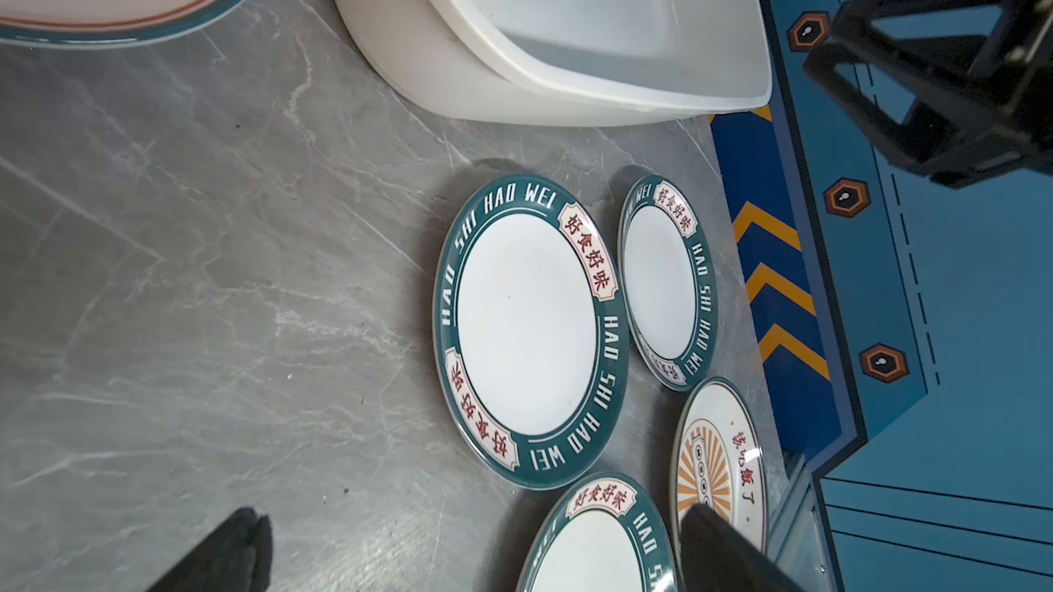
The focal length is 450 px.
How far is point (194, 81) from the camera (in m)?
0.187
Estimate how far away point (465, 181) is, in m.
0.281
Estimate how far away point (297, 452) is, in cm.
19.2
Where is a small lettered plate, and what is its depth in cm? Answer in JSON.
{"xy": [666, 259], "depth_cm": 43.3}
